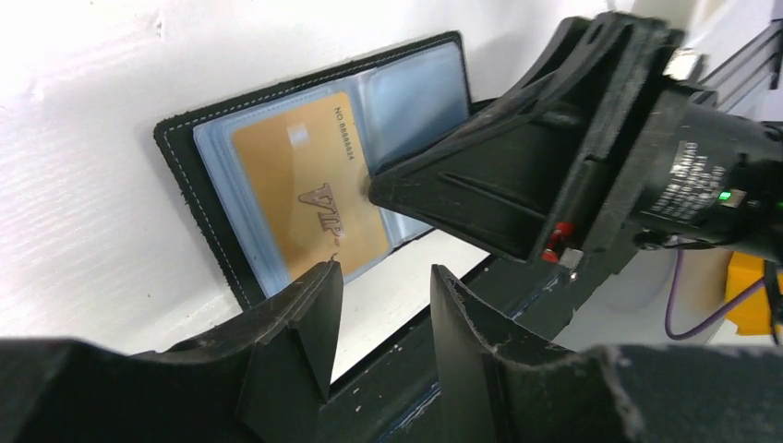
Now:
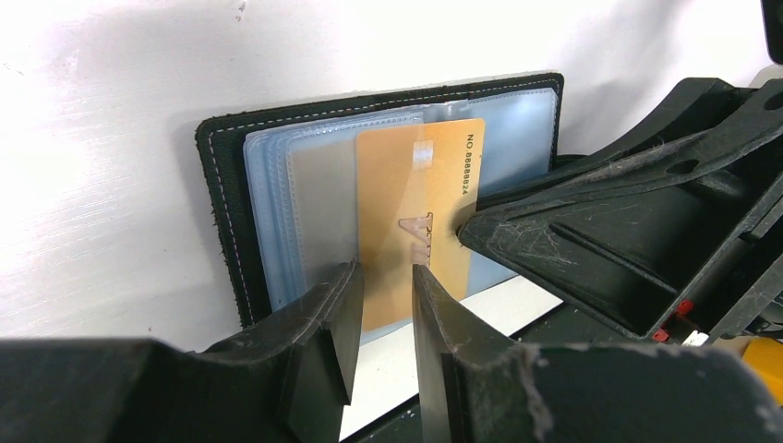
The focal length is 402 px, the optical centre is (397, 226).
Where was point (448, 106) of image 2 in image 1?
[358, 77]
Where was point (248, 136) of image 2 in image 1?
[195, 128]
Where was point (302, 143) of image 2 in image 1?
[240, 127]
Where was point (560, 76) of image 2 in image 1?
[457, 33]
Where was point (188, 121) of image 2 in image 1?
[145, 123]
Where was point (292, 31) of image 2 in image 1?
[208, 36]
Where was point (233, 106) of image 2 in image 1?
[178, 107]
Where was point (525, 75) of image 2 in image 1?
[424, 38]
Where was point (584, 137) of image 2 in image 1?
[499, 80]
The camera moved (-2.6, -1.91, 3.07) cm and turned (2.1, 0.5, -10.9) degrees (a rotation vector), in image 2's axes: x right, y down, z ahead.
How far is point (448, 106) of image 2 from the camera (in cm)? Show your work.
Same point in image 1: (358, 77)
Lens distortion: small
Without the rotation = (358, 77) rotated by (-2.1, -0.5, 10.9) degrees = (382, 88)
Parallax in x = 382 - 448 = -66 px
Pixels from centre = 382 - 397 = -15 px
Depth = (focal length * move right - pixels from centre * move ahead) / parallax = (402 * (-2.6) - (-15) * 3.07) / (-66) = (-1045.2 - (-46.05)) / (-66) = -999.15 / (-66) = 15.1 cm
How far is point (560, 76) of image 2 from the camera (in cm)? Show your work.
Same point in image 1: (457, 33)
Lens distortion: small
Without the rotation = (457, 33) rotated by (-2.1, -0.5, 10.9) degrees = (486, 65)
Parallax in x = 486 - 560 = -74 px
Pixels from centre = 486 - 397 = 89 px
Depth = (focal length * move right - pixels from centre * move ahead) / parallax = (402 * (-2.6) - 89 * 3.07) / (-74) = (-1045.2 - 273.23) / (-74) = -1318.43 / (-74) = 17.8 cm
